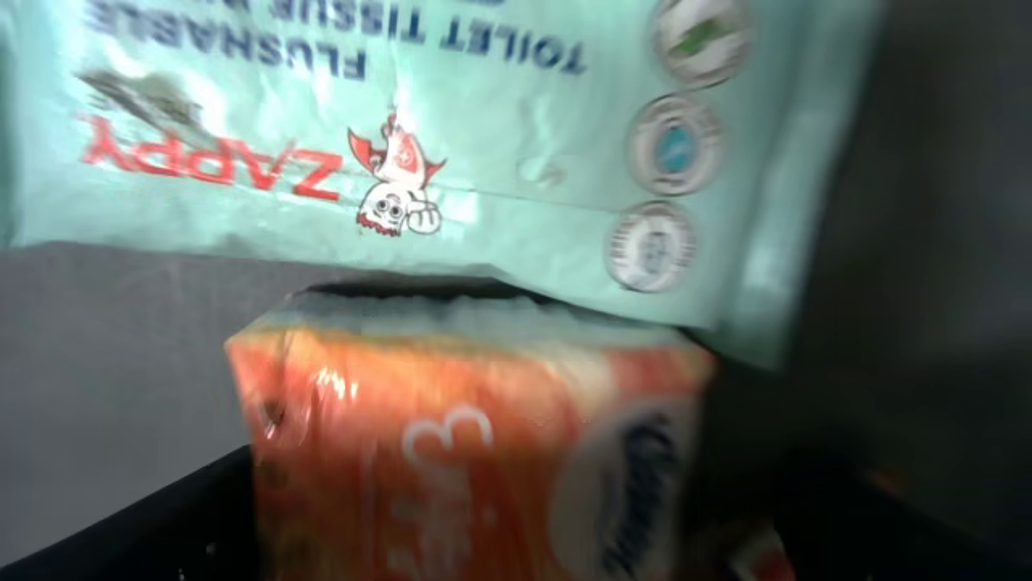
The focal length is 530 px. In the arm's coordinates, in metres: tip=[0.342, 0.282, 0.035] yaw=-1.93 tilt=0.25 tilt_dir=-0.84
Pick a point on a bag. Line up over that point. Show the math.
Bag: pixel (471, 425)
Spot straight below the gripper: (514, 476)
Gap right in the image ≈ -0.008 m
Gap up in the image ≈ 0.018 m
Image right, in the arm's axes = (cos(yaw), sin(yaw)) = (cos(-1.93), sin(-1.93)) = (-0.352, -0.936)
Image up, in the arm's axes = (-sin(yaw), cos(yaw)) = (0.936, -0.352)
Move = gap right × image right + gap up × image up = -0.008 × (-0.352, -0.936) + 0.018 × (0.936, -0.352) = (0.020, 0.001) m
New position = tip + move = (0.342, 0.282) + (0.020, 0.001) = (0.362, 0.283) m
Distance to move = √(0.020² + 0.001²) = 0.02002 m
Lined up to begin with (within 0.02 m)? 0.02002 ≥ 0.02, so no
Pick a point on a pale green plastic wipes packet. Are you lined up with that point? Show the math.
Pale green plastic wipes packet: pixel (574, 147)
Spot straight below the gripper: (514, 476)
Gap right in the image ≈ 0.006 m
Gap up in the image ≈ 0.057 m
Image right, in the arm's axes = (cos(yaw), sin(yaw)) = (cos(-1.93), sin(-1.93)) = (-0.352, -0.936)
Image up, in the arm's axes = (-sin(yaw), cos(yaw)) = (0.936, -0.352)
Move = gap right × image right + gap up × image up = 0.006 × (-0.352, -0.936) + 0.057 × (0.936, -0.352) = (0.051, -0.026) m
New position = tip + move = (0.342, 0.282) + (0.051, -0.026) = (0.393, 0.256) m
Distance to move = √(0.051² + (-0.026)²) = 0.057 m
Lined up (within 0.02 m)? 0.057 ≥ 0.02, so no
